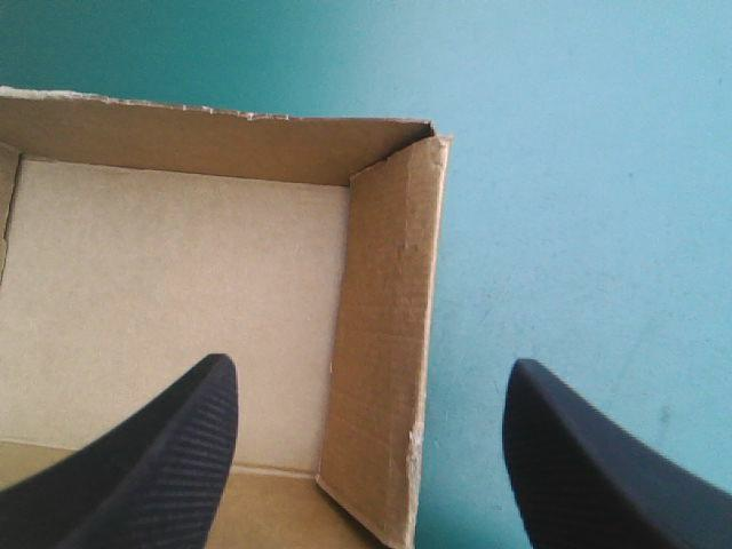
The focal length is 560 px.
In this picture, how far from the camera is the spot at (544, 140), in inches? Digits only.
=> 14.0
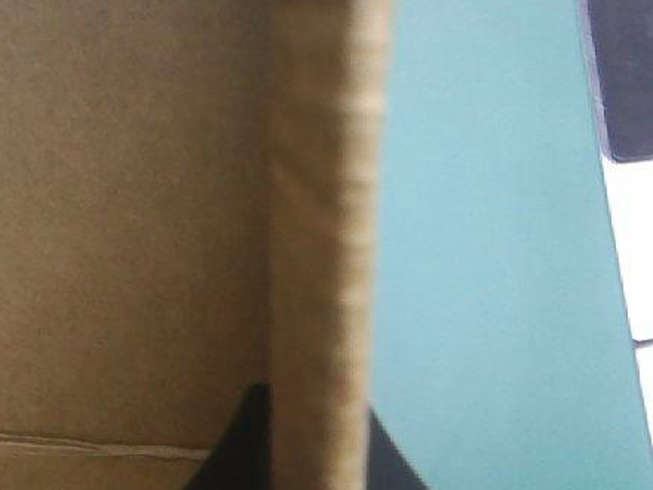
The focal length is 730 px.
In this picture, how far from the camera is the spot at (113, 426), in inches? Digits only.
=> 6.3
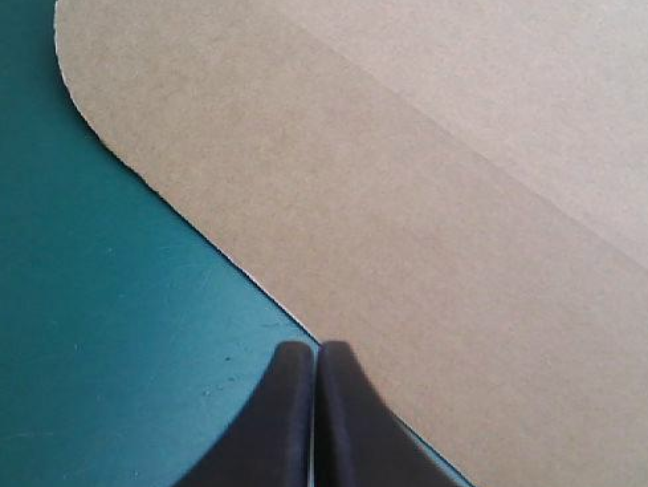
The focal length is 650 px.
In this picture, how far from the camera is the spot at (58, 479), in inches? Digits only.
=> 9.0
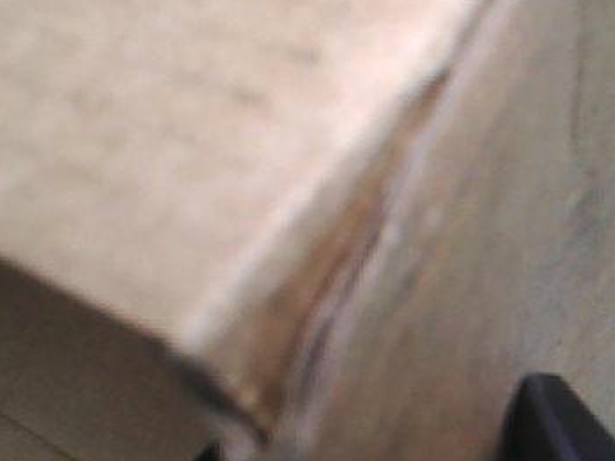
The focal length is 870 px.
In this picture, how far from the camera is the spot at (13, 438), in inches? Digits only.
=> 10.4
